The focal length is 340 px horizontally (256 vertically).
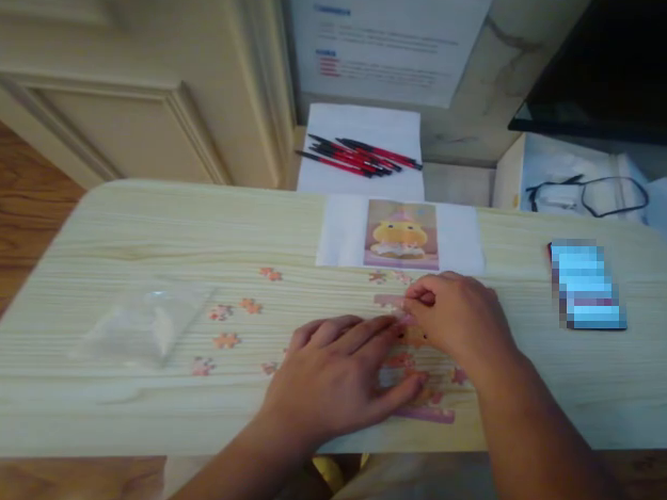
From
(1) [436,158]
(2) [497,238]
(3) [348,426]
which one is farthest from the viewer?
(1) [436,158]

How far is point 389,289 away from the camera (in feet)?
1.270

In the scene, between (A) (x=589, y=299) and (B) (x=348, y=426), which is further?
(A) (x=589, y=299)

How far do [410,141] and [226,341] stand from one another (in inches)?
21.30

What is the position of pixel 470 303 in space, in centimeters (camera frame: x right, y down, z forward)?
(12.2, 6.3, 28.0)

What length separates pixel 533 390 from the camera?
239 millimetres

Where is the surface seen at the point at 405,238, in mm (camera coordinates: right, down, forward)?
(94, -20, 433)

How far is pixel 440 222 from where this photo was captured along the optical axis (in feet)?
1.483

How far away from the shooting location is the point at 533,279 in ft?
1.296

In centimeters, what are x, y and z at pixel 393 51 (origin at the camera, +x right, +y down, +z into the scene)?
(10.7, -44.0, 61.3)

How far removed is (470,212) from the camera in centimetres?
46.3

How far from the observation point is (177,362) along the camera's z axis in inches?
13.31

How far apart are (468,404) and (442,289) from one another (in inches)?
6.36

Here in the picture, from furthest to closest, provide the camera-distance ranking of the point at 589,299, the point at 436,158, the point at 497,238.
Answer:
the point at 436,158 > the point at 497,238 > the point at 589,299

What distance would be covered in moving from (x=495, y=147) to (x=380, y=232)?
22.30 inches

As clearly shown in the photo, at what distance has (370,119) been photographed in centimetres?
66.6

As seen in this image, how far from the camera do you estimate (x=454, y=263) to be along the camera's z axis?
41.0 centimetres

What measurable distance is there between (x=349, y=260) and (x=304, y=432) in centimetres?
23.6

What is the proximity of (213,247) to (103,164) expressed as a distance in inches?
28.38

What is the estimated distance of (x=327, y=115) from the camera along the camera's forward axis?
66.8 cm

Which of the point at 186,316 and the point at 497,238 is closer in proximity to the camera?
the point at 186,316

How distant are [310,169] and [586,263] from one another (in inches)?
18.39
